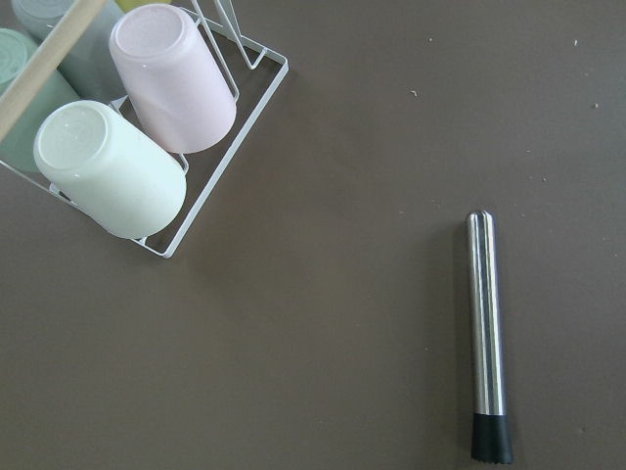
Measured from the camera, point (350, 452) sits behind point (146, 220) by 2.2 inches.
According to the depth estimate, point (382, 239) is 16.5 inches from the camera.
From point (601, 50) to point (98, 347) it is 22.2 inches.
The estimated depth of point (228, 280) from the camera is 16.4 inches.
